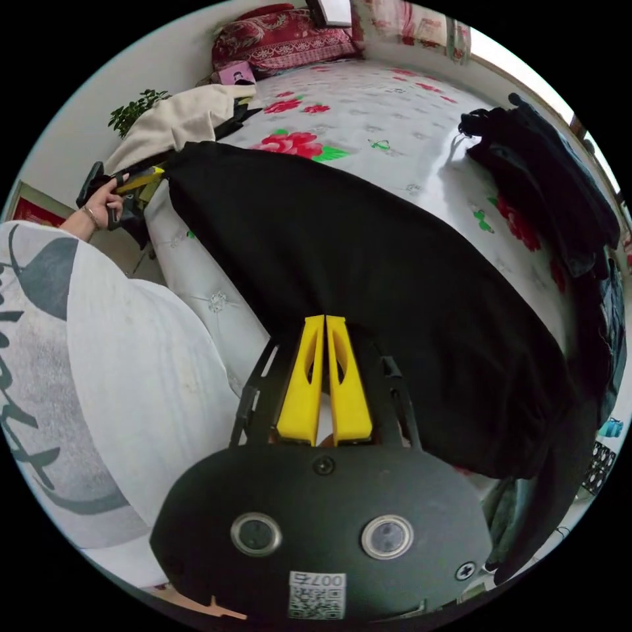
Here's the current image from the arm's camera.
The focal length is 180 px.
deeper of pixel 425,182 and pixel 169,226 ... pixel 169,226
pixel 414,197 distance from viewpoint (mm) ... 217
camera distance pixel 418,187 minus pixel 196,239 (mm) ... -39
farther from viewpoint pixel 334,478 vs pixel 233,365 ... pixel 233,365
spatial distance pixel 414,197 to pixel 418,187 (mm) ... 26
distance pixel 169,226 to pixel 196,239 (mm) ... 119
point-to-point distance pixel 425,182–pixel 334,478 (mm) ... 368
